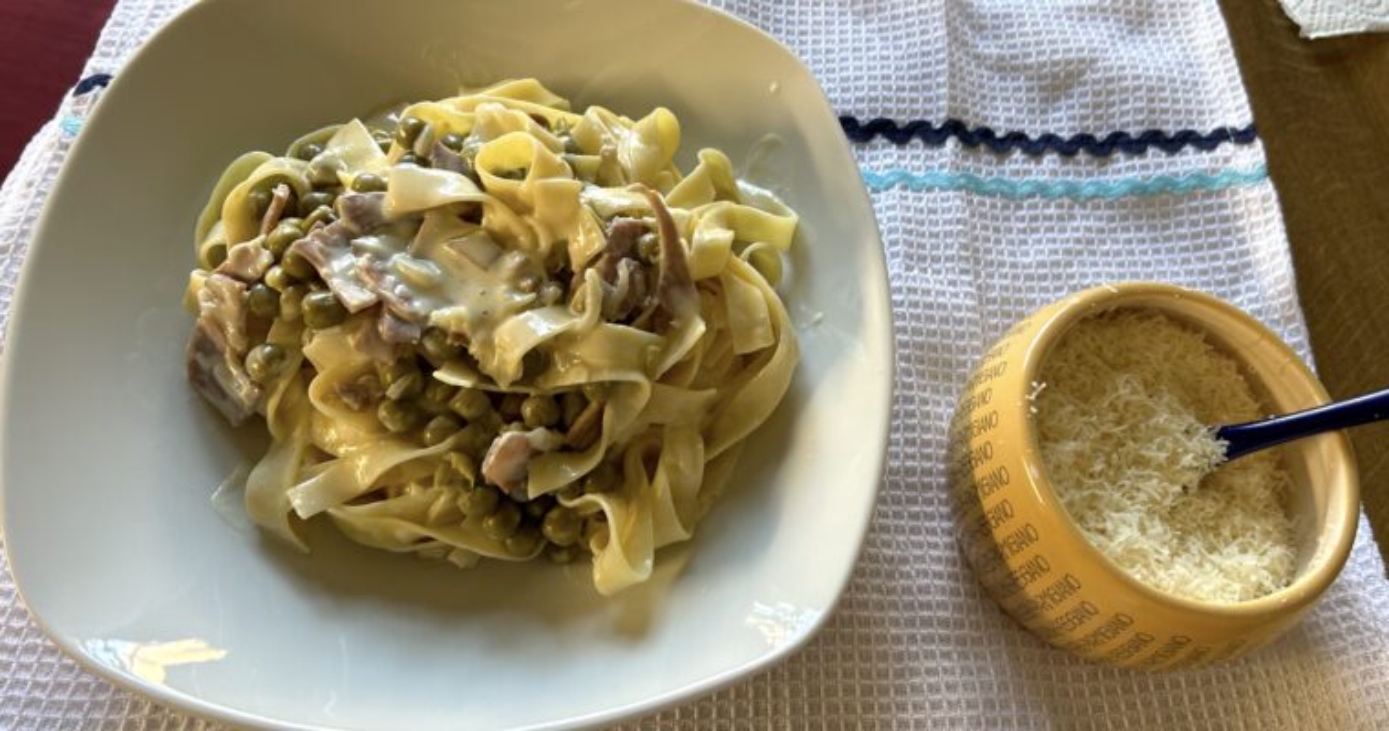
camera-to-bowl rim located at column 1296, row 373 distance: 39 cm.
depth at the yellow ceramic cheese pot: 35 cm.
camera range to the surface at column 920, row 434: 42 cm.
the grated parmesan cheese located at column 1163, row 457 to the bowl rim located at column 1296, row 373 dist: 4 cm.
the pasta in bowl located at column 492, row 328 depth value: 37 cm.
